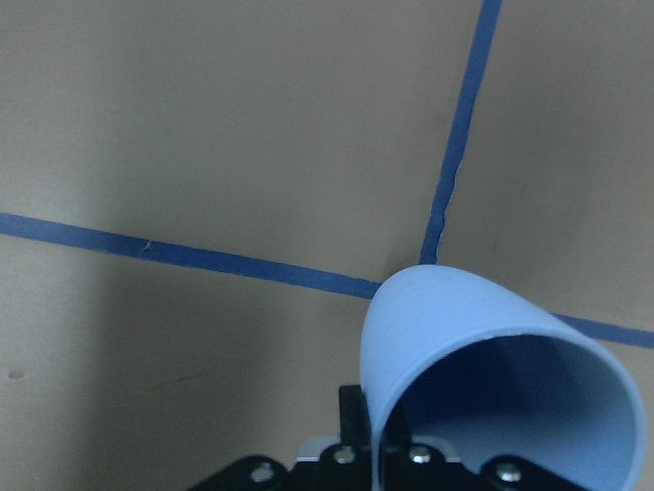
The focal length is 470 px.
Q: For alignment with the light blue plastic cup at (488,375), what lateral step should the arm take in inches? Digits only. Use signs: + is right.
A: 2.2
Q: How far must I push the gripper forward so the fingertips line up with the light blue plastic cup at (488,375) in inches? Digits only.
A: 1.7
